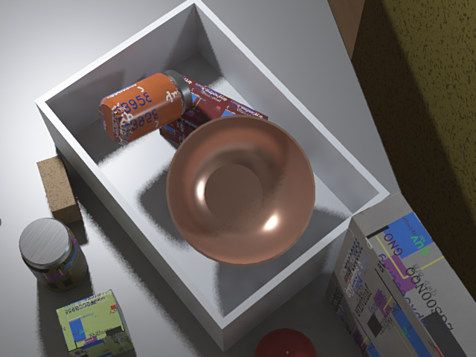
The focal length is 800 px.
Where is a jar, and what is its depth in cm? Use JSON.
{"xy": [145, 106], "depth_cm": 98.2}
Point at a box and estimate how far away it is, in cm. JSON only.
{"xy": [95, 326], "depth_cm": 92.7}
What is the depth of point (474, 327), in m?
0.742
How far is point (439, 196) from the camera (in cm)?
142.6
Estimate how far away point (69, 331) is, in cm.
92.5
